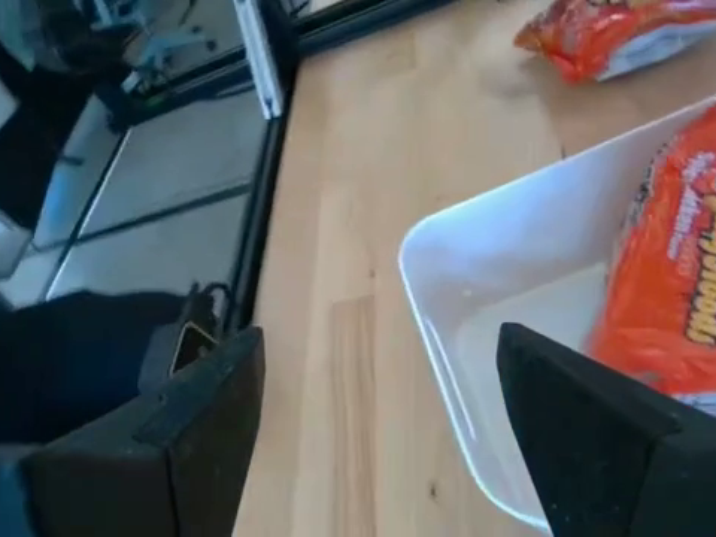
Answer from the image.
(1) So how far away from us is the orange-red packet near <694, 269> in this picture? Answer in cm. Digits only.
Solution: 16.8
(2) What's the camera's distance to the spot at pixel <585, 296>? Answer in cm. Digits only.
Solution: 26.5
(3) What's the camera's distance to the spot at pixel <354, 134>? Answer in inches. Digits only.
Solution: 17.4
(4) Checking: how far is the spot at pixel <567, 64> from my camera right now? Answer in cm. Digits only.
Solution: 35.9
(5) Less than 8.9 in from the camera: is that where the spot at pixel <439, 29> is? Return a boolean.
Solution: False
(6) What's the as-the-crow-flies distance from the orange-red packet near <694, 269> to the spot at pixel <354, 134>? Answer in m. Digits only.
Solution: 0.321
